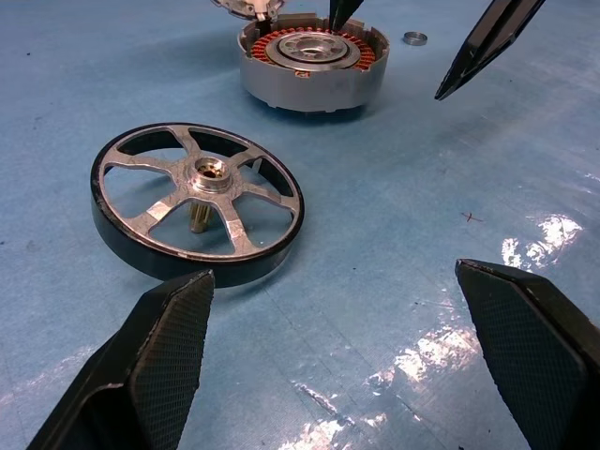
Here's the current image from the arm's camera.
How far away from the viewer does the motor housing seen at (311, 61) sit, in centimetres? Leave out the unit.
21.9
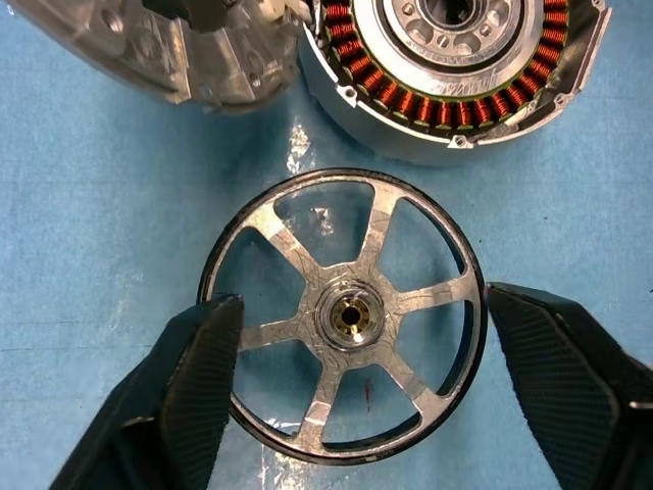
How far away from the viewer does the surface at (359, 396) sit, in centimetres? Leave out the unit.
13.2
